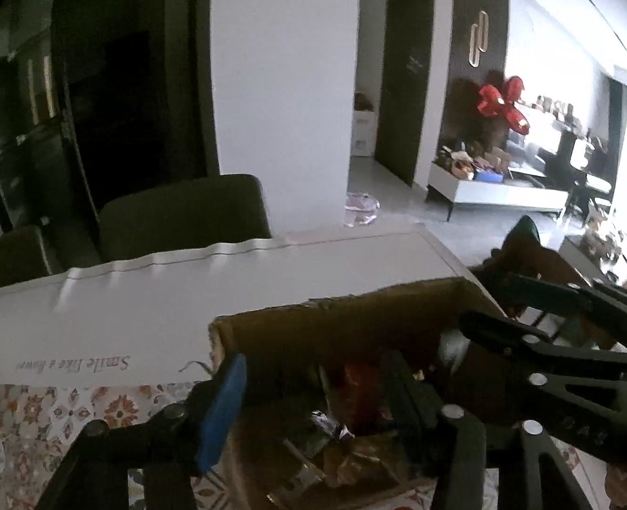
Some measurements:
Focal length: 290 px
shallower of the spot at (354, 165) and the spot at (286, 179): The spot at (286, 179).
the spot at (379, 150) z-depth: 3.26 m.
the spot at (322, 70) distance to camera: 1.05 m.
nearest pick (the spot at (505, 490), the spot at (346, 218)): The spot at (505, 490).
